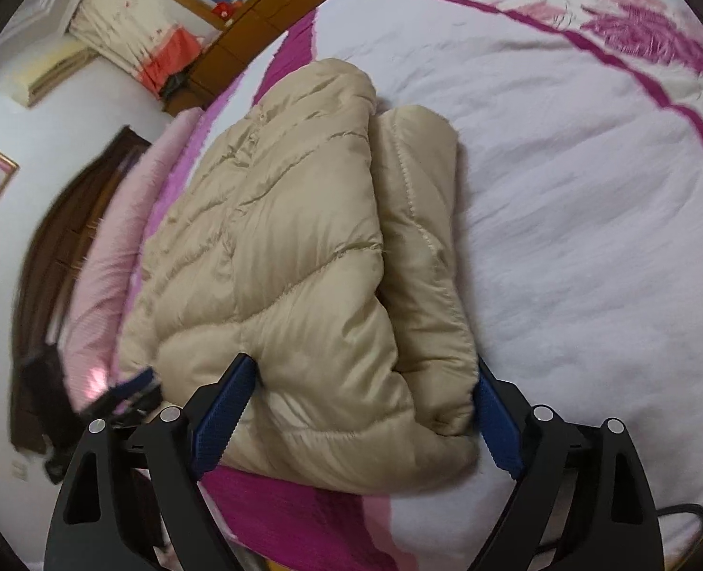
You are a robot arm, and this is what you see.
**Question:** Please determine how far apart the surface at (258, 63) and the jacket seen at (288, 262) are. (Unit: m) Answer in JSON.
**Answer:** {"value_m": 1.292}

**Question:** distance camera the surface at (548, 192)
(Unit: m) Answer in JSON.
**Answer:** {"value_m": 0.103}

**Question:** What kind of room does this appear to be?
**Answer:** It appears to be a bedroom.

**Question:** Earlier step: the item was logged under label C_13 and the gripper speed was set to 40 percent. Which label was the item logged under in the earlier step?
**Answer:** Label C_13

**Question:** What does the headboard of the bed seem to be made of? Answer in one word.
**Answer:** Wood

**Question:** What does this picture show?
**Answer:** A gripper with blue pads on its black fingers is at a folded, quilted beige garment lying on a bed.

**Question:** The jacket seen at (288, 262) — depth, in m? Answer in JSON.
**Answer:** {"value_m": 0.101}

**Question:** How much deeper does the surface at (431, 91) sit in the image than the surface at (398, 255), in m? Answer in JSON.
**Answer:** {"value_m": 0.074}

